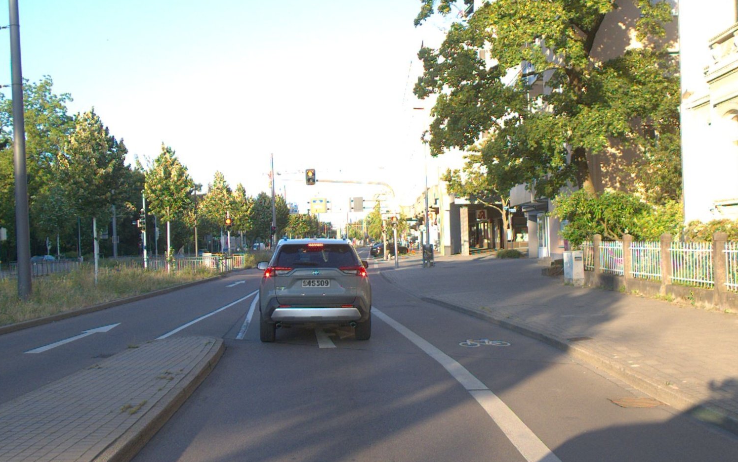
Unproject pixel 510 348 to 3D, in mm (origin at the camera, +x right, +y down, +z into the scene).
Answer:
(2109, 1672, 11878)

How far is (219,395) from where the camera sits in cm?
842

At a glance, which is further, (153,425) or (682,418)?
(682,418)

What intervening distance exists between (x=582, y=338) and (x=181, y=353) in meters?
5.86

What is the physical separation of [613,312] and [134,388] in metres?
9.67

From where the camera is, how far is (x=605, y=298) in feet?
58.4

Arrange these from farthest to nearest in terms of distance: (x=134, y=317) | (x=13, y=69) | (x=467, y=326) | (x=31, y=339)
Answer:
1. (x=13, y=69)
2. (x=134, y=317)
3. (x=467, y=326)
4. (x=31, y=339)

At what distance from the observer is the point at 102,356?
39.3 feet

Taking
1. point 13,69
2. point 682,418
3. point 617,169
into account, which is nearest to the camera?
point 682,418

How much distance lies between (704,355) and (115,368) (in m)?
7.09

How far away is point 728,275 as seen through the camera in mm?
14105

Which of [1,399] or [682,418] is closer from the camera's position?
[682,418]

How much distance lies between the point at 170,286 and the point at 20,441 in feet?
79.6

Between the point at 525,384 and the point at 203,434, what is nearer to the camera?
the point at 203,434

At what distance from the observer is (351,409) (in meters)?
7.65

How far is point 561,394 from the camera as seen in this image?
8.37 meters

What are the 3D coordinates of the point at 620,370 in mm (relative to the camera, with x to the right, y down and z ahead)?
(3022, 1592, 9522)

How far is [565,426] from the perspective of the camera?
6.84 metres

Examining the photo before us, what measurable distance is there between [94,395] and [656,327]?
27.7ft

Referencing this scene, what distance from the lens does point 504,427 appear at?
6.93 m

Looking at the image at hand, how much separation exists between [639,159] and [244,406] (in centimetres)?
2351

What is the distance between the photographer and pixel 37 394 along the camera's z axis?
8.05 meters

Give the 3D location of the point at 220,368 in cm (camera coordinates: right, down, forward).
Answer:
(-196, 173, 1049)
